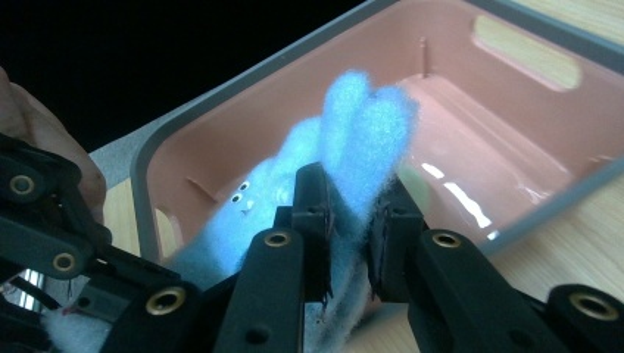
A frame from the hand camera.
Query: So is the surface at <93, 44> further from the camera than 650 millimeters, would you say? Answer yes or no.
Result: Yes.
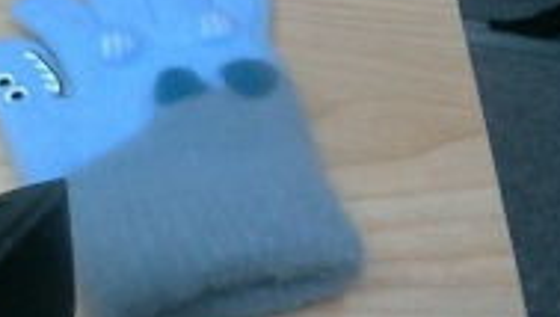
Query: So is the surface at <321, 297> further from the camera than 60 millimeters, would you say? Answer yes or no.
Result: Yes.
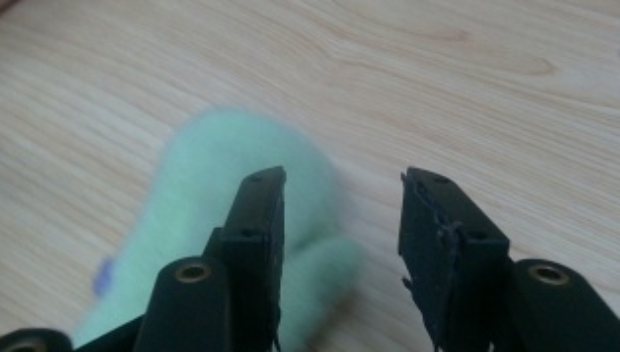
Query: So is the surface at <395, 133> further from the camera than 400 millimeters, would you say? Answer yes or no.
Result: No.
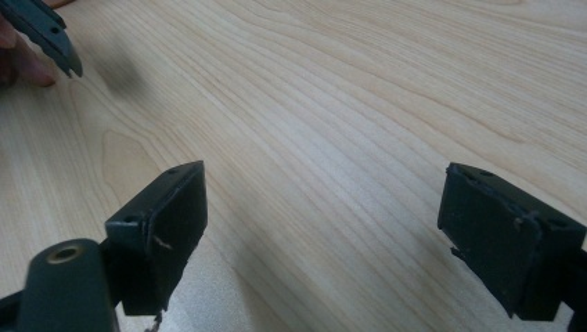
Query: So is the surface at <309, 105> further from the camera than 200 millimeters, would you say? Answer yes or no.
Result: No.
